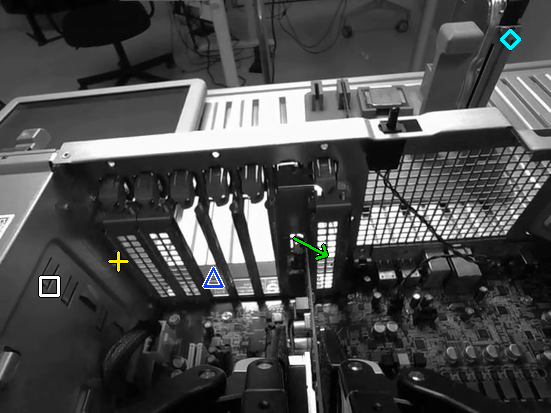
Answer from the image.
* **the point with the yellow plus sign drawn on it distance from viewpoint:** 22.3 centimeters
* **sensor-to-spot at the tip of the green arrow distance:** 22.6 centimeters
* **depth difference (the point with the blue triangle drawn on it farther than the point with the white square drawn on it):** 12.2 centimeters
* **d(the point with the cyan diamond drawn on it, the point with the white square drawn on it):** 40.4 centimeters
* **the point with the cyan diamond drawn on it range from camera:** 30.6 centimeters
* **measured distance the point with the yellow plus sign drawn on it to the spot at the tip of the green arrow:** 13.8 centimeters
